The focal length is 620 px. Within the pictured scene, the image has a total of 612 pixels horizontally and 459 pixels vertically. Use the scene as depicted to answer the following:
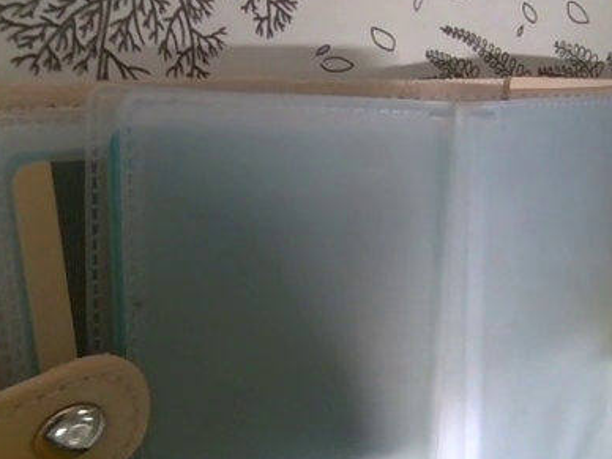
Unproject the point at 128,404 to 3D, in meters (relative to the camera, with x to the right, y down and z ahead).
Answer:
(-0.025, 0.025, 0.085)

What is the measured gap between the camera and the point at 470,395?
121 mm

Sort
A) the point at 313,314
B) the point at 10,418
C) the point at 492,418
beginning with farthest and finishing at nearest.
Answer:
the point at 492,418 → the point at 313,314 → the point at 10,418

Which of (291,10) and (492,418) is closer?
(291,10)

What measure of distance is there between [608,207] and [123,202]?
0.10 metres

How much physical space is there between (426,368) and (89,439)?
61mm

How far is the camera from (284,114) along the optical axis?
0.09 meters

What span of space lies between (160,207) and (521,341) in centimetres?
8.0

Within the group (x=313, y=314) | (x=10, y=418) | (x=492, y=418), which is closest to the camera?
(x=10, y=418)

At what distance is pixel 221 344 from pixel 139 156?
3.1 centimetres

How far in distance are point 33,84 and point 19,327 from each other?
0.112ft

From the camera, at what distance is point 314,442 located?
103 mm

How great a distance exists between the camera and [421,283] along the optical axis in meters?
0.11

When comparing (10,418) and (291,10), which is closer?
(10,418)

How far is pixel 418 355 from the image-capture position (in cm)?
11.2

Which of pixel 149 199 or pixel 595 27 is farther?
pixel 595 27

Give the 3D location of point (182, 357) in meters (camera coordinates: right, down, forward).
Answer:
(-0.019, 0.019, 0.091)

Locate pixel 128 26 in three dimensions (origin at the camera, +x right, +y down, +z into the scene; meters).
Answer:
(-0.026, -0.029, 0.092)

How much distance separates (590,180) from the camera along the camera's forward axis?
0.13m

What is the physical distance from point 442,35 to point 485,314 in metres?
0.05

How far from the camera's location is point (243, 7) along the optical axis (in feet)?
0.33

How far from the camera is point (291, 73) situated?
0.341 feet

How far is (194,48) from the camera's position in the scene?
0.316 ft
